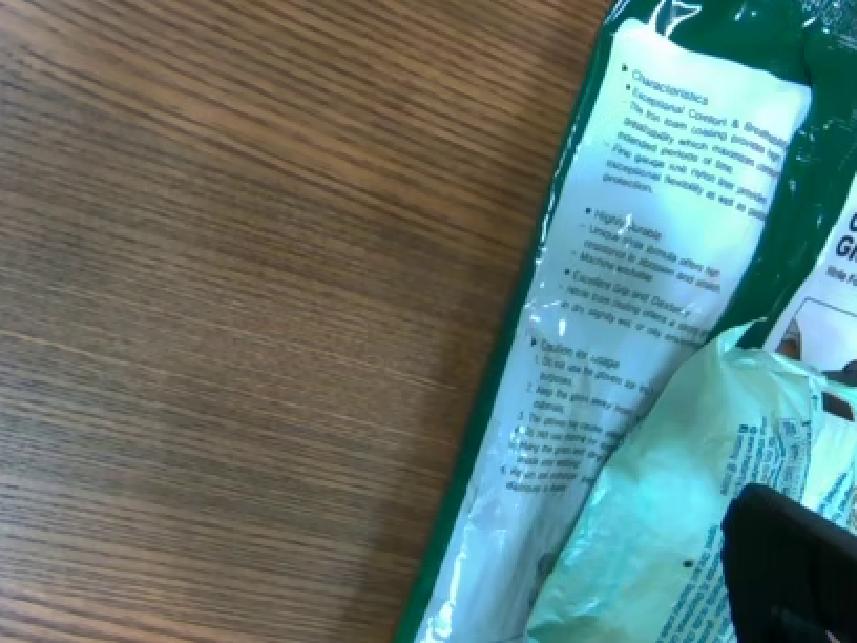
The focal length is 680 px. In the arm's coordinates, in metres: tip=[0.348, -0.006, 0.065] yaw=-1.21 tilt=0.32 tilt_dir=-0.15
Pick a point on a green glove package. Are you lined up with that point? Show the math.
Green glove package: at (832, 230)
Spot straight below the gripper: (316, 366)
Error right in the image ≈ 0.130 m
Error up in the image ≈ 0.034 m
Image right, in the arm's axes = (cos(yaw), sin(yaw)) = (cos(-1.21), sin(-1.21)) = (0.353, -0.936)
Image up, in the arm's axes = (-sin(yaw), cos(yaw)) = (0.936, 0.353)
Move = error right × image right + error up × image up = 0.130 × (0.353, -0.936) + 0.034 × (0.936, 0.353) = (0.078, -0.110) m
Target = tip + move = (0.348, -0.006) + (0.078, -0.110) = (0.426, -0.116) m
Distance to move = √(0.078² + (-0.110)²) = 0.135 m
Lined up (within 0.02 m)? 0.135 ≥ 0.02, so no
